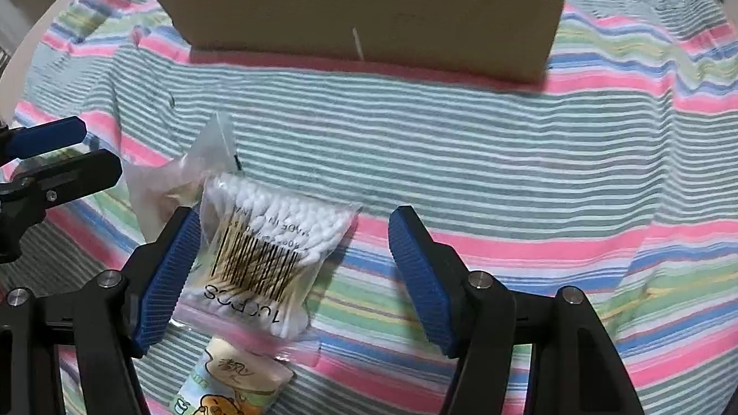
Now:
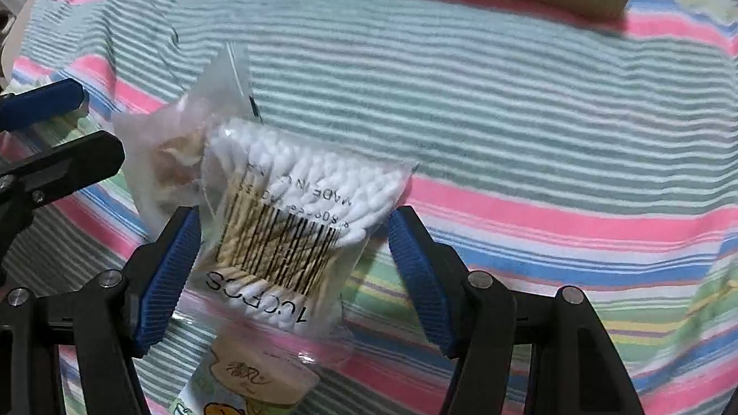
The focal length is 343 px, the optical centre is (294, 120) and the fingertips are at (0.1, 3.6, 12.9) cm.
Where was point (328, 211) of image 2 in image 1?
[292, 240]
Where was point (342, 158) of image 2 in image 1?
[304, 202]
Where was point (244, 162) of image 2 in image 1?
[231, 206]
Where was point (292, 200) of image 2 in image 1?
[267, 232]
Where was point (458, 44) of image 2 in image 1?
[394, 113]
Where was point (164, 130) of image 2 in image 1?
[169, 181]
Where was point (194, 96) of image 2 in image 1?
[193, 155]
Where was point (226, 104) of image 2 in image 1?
[217, 161]
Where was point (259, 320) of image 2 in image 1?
[243, 323]
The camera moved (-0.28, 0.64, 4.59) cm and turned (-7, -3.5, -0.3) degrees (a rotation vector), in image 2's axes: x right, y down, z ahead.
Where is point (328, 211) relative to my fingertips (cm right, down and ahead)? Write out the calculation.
In image 1: (292, 240)
Lens distortion: small
Corrected for the turn = (292, 240) rotated by (7, 3.5, 0.3) degrees = (312, 195)
Disparity in x = 312 - 328 = -16 px
Pixels from centre = 312 - 294 = 18 px
Depth = (focal length · move right - pixels from centre · move ahead) / disparity = (343 · (-0.28) - 18 · 4.59) / (-16) = (-96.04 - 82.62) / (-16) = -178.66 / (-16) = 11.2 cm
Right of the camera ≈ 1.2 cm
Down from the camera ≈ 3.1 cm
From the fingertips = (right, down, depth) - fingertips = (1.2, 3.1, 11.2) - (0.1, 3.6, 12.9) = (1.1, -0.5, -1.7) cm
Would closing now pinch that exact spot? maybe
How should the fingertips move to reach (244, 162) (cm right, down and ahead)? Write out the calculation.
In image 1: (231, 206)
Lens distortion: small
Corrected for the turn = (231, 206) rotated by (7, 3.5, 0.3) degrees = (253, 162)
Disparity in x = 253 - 244 = 9 px, too small to triangulate
Depth by eye ≈ 11.6 cm
Right of the camera = (x - centre x) · depth / focal length = (244 - 294) · 11.6 / 343 = -1.7 cm
Down from the camera = (y - centre y) · depth / focal length = (162 - 120) · 11.6 / 343 = 1.4 cm
From the fingertips = (right, down, depth) - fingertips = (-1.7, 1.4, 11.6) - (0.1, 3.6, 12.9) = (-1.8, -2.2, -1.3) cm
Would closing now pinch that exact spot? no
